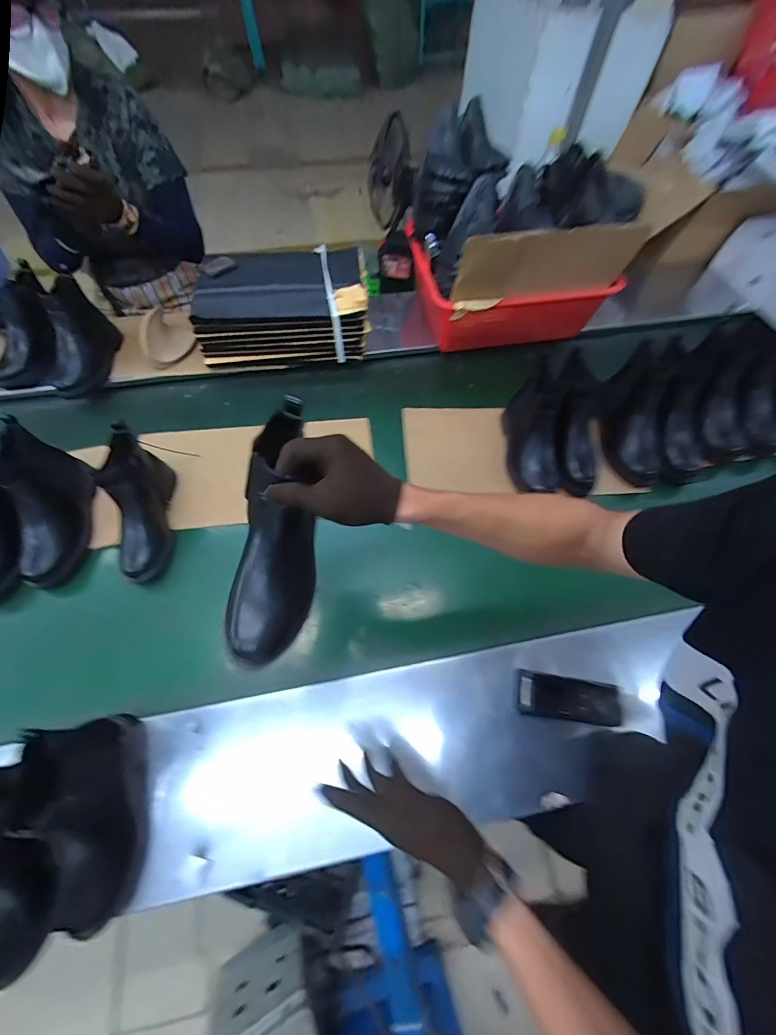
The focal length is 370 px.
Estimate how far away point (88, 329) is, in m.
0.780
